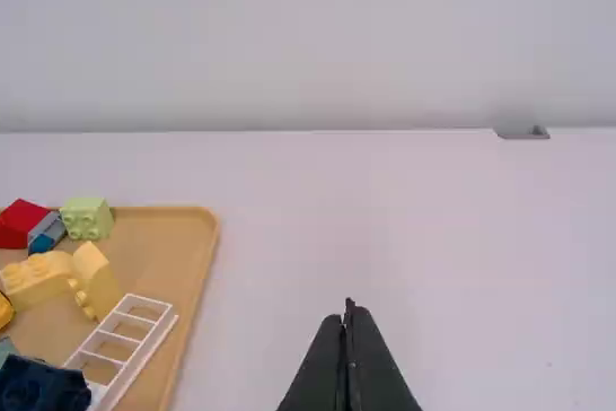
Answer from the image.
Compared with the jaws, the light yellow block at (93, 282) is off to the left.
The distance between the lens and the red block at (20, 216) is 37.2 cm.
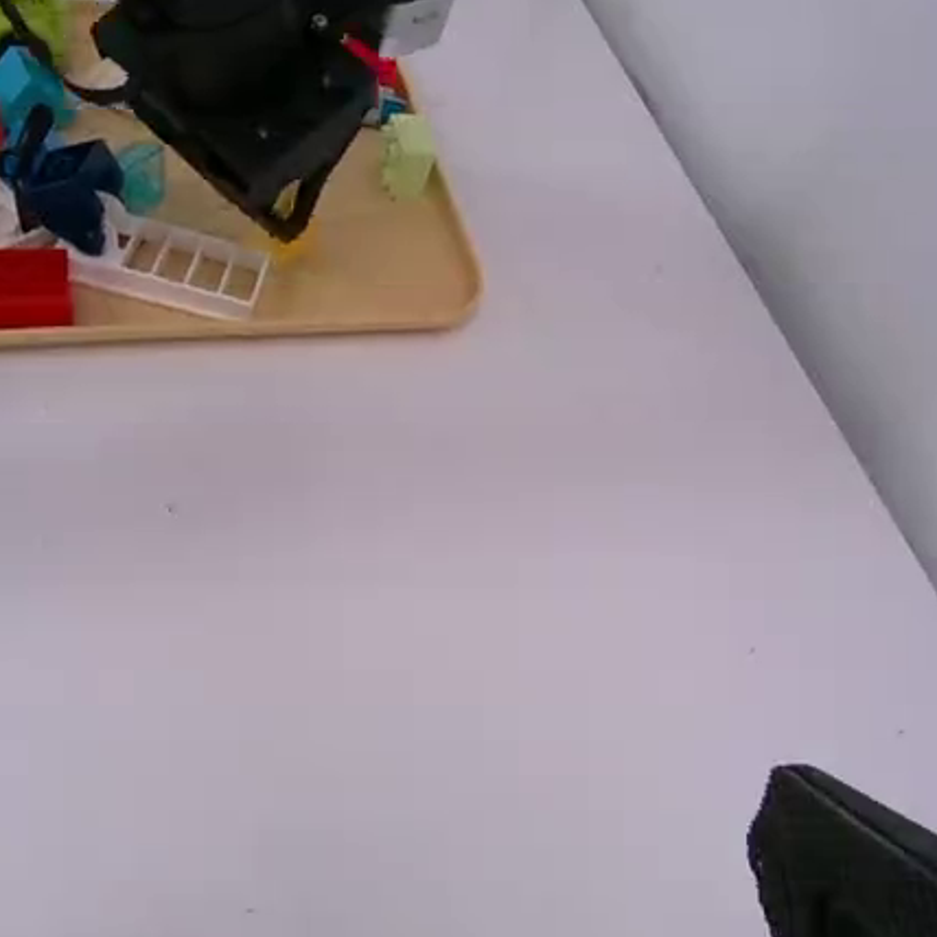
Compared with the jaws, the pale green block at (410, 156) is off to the right.
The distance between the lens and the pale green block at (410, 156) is 46.1 cm.
